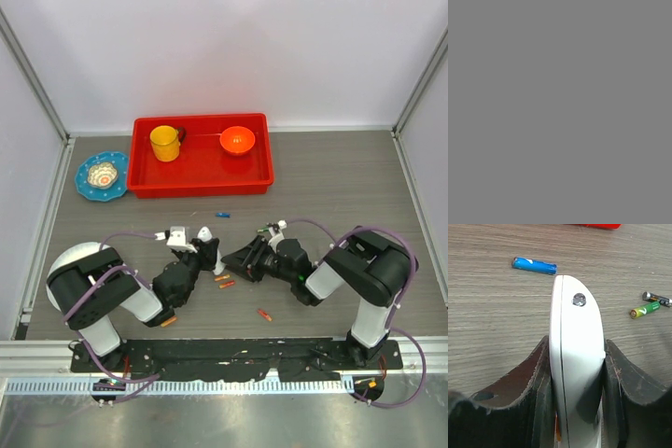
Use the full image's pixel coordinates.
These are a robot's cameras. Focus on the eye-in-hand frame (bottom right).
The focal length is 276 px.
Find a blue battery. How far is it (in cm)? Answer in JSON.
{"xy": [534, 265], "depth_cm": 26.5}
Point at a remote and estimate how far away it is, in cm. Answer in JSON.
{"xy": [575, 308], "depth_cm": 10.1}
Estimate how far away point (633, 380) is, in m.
0.09
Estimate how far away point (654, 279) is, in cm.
35.7
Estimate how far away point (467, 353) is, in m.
0.20
